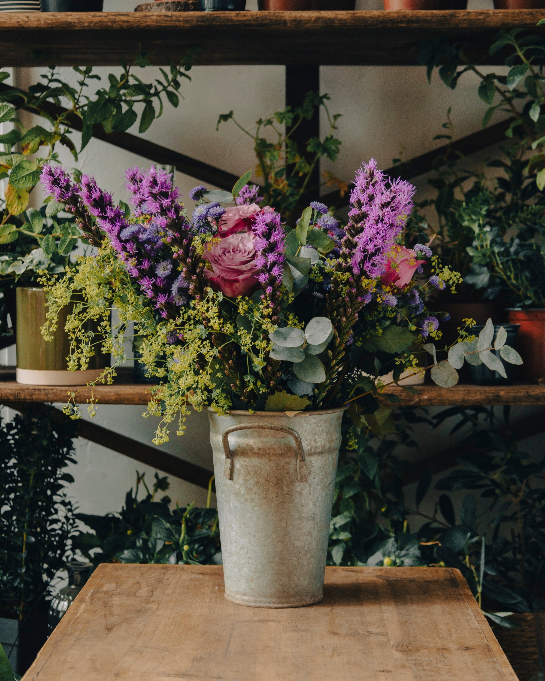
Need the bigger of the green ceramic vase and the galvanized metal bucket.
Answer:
galvanized metal bucket
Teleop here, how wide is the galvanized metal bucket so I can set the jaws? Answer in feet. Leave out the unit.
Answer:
0.5
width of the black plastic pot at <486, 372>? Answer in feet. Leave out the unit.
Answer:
0.4
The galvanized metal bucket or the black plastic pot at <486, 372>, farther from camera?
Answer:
black plastic pot
